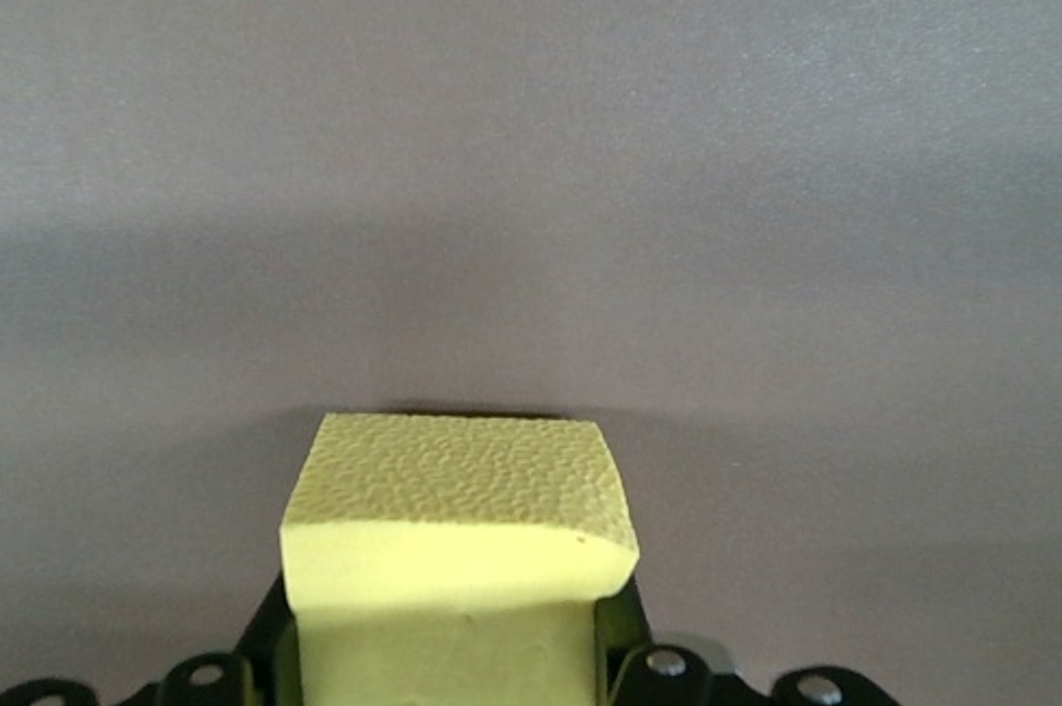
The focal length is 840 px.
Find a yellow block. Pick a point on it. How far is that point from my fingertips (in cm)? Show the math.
Where the fingertips would meet: pixel (457, 590), depth ≈ 16.4 cm
Yellow block: pixel (451, 546), depth ≈ 13.5 cm
Ahead = object depth − fingertip depth = 13.5 − 16.4 = -2.9 cm
Right of the fingertips ≈ 0.1 cm
Down from the fingertips ≈ -1.8 cm
Distance = √(ahead² + right² + down²) = √((-2.9)² + 0.1² + (-1.8)²) = 3.4 cm
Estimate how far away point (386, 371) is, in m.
0.202
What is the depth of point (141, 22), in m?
0.193
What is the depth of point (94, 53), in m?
0.194
